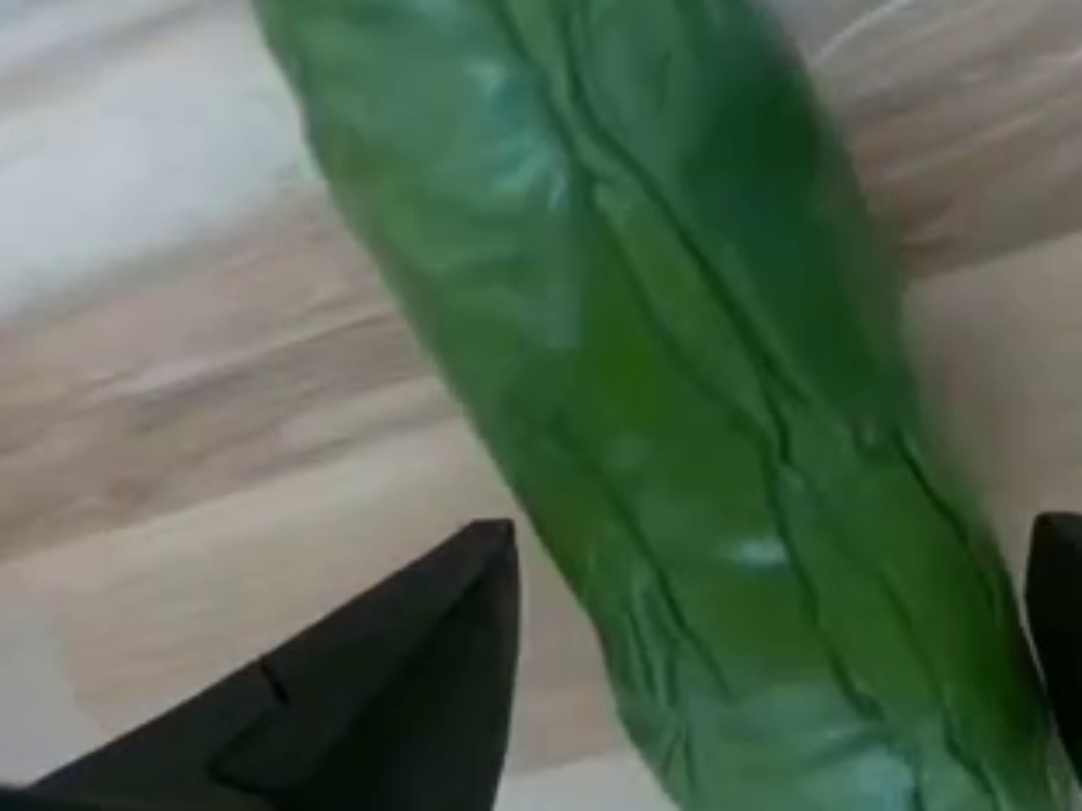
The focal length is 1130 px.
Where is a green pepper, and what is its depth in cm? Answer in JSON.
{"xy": [582, 165], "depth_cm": 8.8}
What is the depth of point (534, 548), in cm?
13.3
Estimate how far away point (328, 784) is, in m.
0.062
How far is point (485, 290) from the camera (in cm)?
9.1
